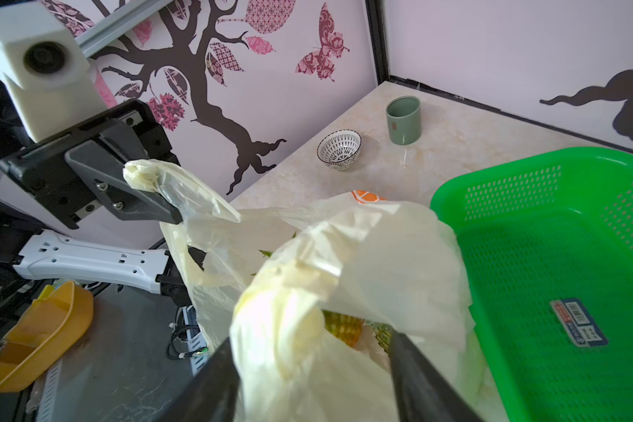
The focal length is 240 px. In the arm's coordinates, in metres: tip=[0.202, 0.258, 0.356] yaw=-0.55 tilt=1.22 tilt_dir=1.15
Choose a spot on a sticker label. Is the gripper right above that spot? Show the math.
Sticker label: pixel (578, 328)
Going straight down, the gripper lands at: (397, 418)
Error right in the picture: about 0.247 m
Error up in the picture: about 0.081 m
Picture right, in the arm's axes = (cos(yaw), sin(yaw)) = (cos(-0.55), sin(-0.55)) = (0.853, -0.523)
Picture up, in the arm's axes = (-sin(yaw), cos(yaw)) = (0.523, 0.853)
Move = error right * picture right + error up * picture up = 0.247 * (0.853, -0.523) + 0.081 * (0.523, 0.853) = (0.253, -0.060) m
Goal = tip + move = (0.202, 0.258) + (0.253, -0.060) = (0.455, 0.198) m
Distance to move = sqrt(0.253^2 + (-0.060)^2) = 0.260 m
Lined up (within 0.02 m)? 0.260 >= 0.02, so no
